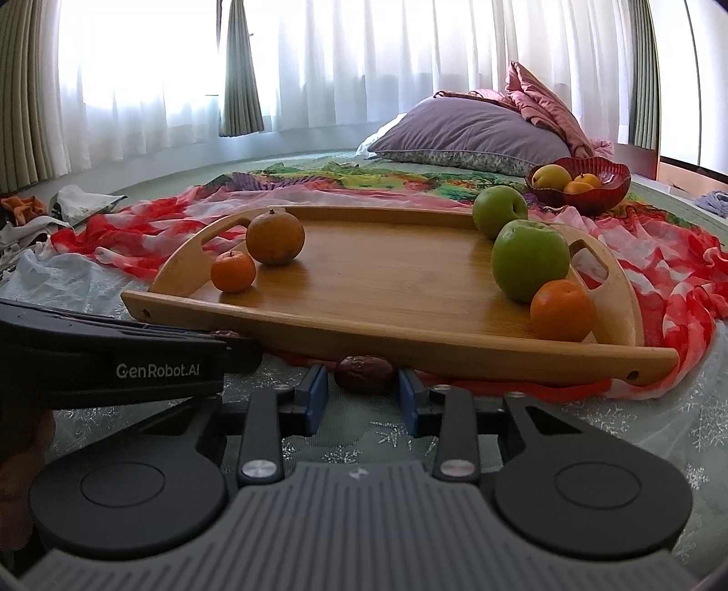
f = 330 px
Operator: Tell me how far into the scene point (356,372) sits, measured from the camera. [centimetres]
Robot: 15.6 cm
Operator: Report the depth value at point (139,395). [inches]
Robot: 3.0 in
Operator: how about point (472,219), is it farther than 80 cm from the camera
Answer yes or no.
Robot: no
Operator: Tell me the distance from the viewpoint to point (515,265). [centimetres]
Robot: 20.5 cm
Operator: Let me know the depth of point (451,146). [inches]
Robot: 36.8 in
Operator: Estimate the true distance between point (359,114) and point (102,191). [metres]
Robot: 1.271 m
